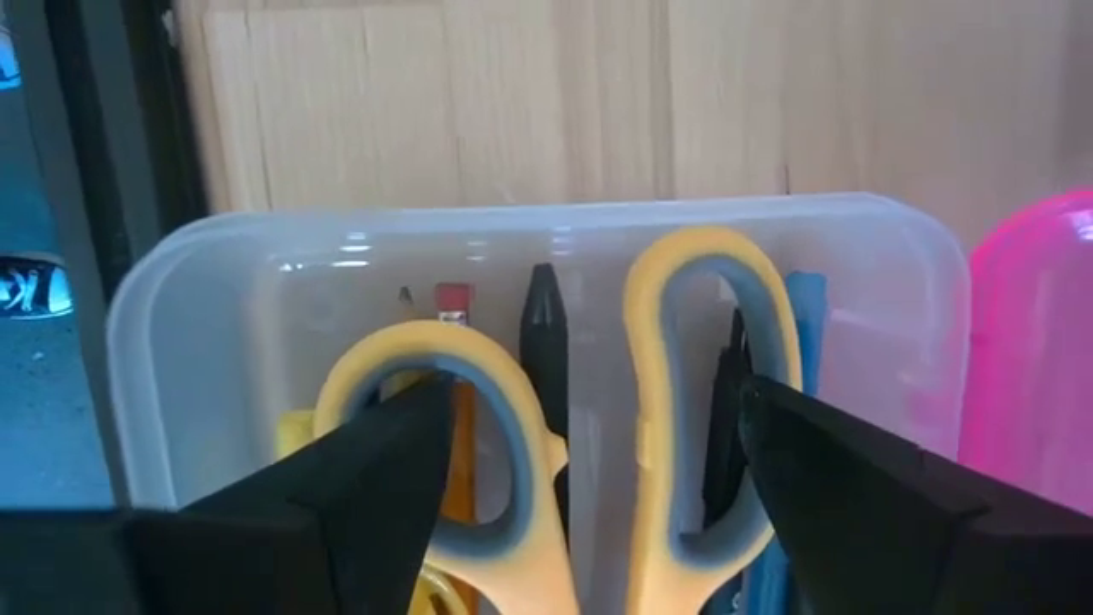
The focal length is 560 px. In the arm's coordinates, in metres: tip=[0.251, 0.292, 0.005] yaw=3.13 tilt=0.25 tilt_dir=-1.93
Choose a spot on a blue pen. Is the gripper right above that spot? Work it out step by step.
Blue pen: at (805, 308)
Where the gripper would land: (590, 389)
Error right in the picture ≈ 0.044 m
Error up in the picture ≈ 0.018 m
Picture right, in the arm's axes = (cos(yaw), sin(yaw)) = (cos(3.13), sin(3.13)) = (-1.000, 0.012)
Picture up, in the arm's axes = (-sin(yaw), cos(yaw)) = (-0.012, -1.000)
Move = error right × picture right + error up × picture up = 0.044 × (-1.000, 0.012) + 0.018 × (-0.012, -1.000) = (-0.044, -0.017) m
Target = tip + move = (0.251, 0.292) + (-0.044, -0.017) = (0.207, 0.275) m
Distance to move = √((-0.044)² + (-0.017)²) = 0.047 m
Lined up (within 0.02 m)? 0.047 ≥ 0.02, so no
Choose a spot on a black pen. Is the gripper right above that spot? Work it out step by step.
Black pen: at (545, 342)
Where the gripper would land: (590, 389)
Error right in the picture ≈ -0.010 m
Error up in the picture ≈ 0.012 m
Picture right, in the arm's axes = (cos(yaw), sin(yaw)) = (cos(3.13), sin(3.13)) = (-1.000, 0.012)
Picture up, in the arm's axes = (-sin(yaw), cos(yaw)) = (-0.012, -1.000)
Move = error right × picture right + error up × picture up = -0.010 × (-1.000, 0.012) + 0.012 × (-0.012, -1.000) = (0.010, -0.012) m
Target = tip + move = (0.251, 0.292) + (0.010, -0.012) = (0.261, 0.280) m
Distance to move = √(0.010² + (-0.012)²) = 0.016 m
Lined up (within 0.02 m)? 0.016 < 0.02, so yes
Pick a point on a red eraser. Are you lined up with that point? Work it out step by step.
Red eraser: at (451, 306)
Where the gripper would land: (590, 389)
Error right in the picture ≈ -0.028 m
Error up in the picture ≈ 0.019 m
Picture right, in the arm's axes = (cos(yaw), sin(yaw)) = (cos(3.13), sin(3.13)) = (-1.000, 0.012)
Picture up, in the arm's axes = (-sin(yaw), cos(yaw)) = (-0.012, -1.000)
Move = error right × picture right + error up × picture up = -0.028 × (-1.000, 0.012) + 0.019 × (-0.012, -1.000) = (0.028, -0.019) m
Target = tip + move = (0.251, 0.292) + (0.028, -0.019) = (0.279, 0.273) m
Distance to move = √(0.028² + (-0.019)²) = 0.034 m
Lined up (within 0.02 m)? 0.034 ≥ 0.02, so no
